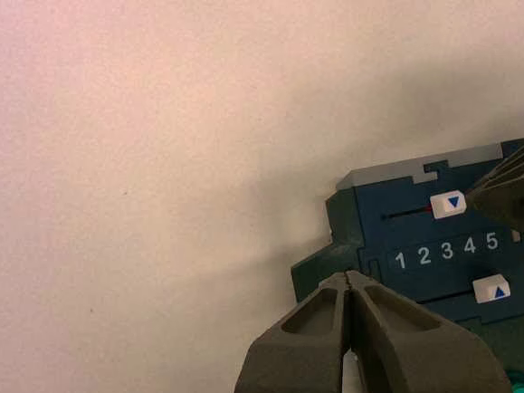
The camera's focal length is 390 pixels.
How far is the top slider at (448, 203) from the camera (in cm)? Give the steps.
Actual size ≈ 2.0 cm
Opposite edges: (431, 208), (465, 200)
Apparent size = √((465 - 431)² + (208 - 200)²) = 35 px
Depth = focal length × actual size / apparent size = 390 × 2.0 / 35 = 22.3 cm
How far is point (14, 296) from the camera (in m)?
0.30
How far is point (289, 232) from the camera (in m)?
0.32
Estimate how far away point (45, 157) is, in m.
0.31
